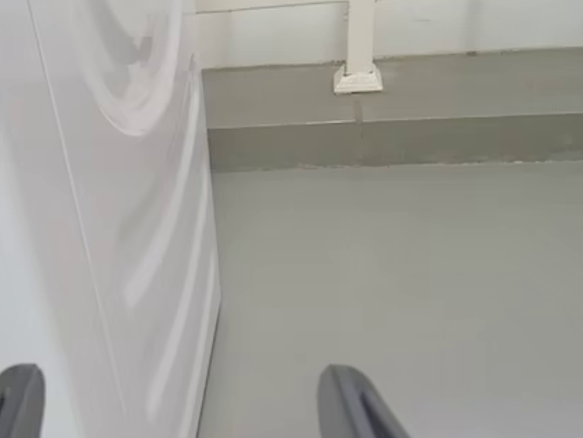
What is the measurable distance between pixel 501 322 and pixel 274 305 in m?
0.24

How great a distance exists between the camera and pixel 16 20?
9.68 inches

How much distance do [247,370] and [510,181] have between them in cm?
51.3

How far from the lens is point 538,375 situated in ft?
2.30

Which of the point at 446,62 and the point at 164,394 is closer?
the point at 164,394

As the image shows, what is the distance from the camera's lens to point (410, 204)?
1.01 metres

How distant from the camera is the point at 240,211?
1019 mm

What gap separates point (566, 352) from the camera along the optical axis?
2.389ft

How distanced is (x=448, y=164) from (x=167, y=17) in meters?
0.68

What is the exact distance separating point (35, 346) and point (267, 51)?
103.5 centimetres

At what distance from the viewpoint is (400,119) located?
3.579 ft

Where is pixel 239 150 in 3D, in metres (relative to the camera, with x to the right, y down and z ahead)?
(-0.085, -0.105, 1.120)

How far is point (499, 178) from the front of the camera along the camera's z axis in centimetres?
104.7

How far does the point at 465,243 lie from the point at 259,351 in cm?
31.3

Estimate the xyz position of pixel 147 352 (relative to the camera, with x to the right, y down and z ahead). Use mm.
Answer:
(-91, 85, 429)

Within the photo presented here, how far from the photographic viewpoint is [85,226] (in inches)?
12.35

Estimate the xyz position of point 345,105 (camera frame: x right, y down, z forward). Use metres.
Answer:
(0.076, -0.169, 1.139)

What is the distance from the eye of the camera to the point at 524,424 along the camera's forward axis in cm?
64.6

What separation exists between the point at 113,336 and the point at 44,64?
0.15 m
